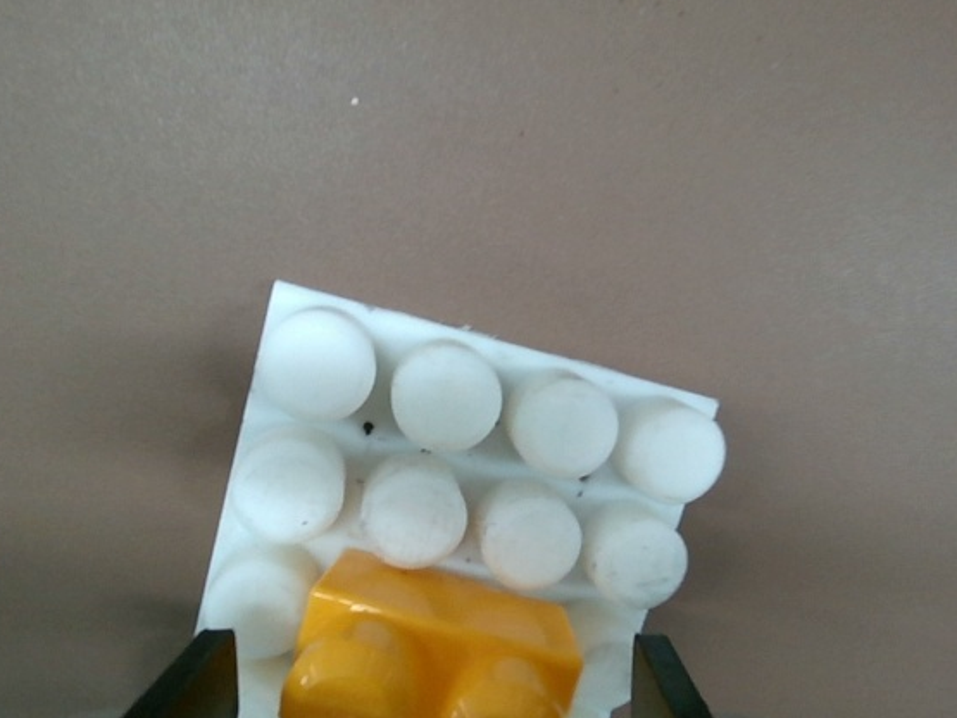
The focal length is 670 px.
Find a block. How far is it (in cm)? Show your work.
Location: (407, 439)
Edge pixels: (221, 514), (642, 621)
Apparent span = √((642 − 221)² + (621 − 514)²) = 434 px
True span ≈ 12.3 cm
Depth = focal length × true span / apparent span = 670 × 12.3 / 434 = 19.0 cm
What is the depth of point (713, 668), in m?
0.218
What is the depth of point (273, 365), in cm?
15.5
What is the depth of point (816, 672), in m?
0.225
